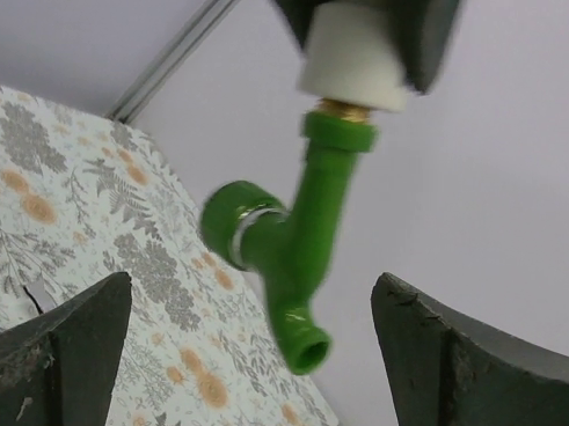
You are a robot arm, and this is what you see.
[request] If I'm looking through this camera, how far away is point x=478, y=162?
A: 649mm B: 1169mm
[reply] A: 649mm
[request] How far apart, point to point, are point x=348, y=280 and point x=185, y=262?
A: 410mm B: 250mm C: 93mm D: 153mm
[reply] B: 250mm
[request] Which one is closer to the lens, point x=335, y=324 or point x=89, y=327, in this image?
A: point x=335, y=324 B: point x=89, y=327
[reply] B: point x=89, y=327
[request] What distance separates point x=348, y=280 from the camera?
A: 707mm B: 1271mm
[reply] A: 707mm
